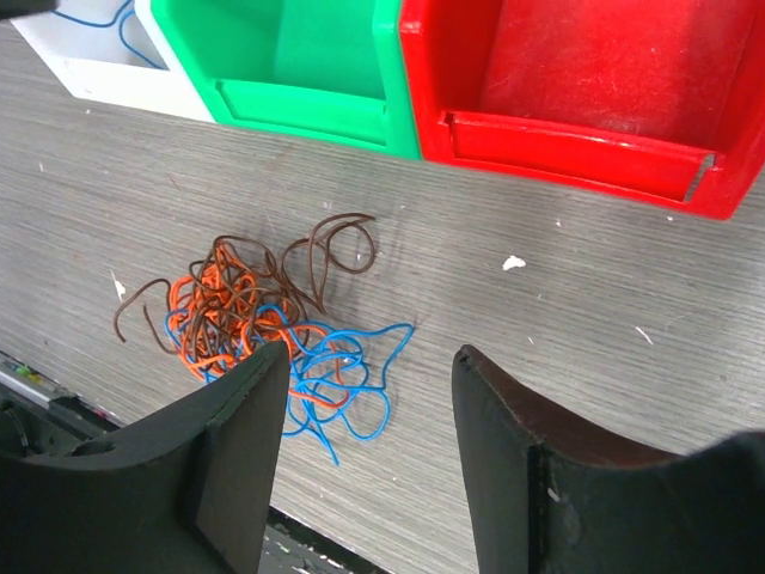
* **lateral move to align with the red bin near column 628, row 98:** Right: 11 centimeters.
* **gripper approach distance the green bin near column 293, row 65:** 19 centimeters.
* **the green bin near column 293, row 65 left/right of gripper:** Left.
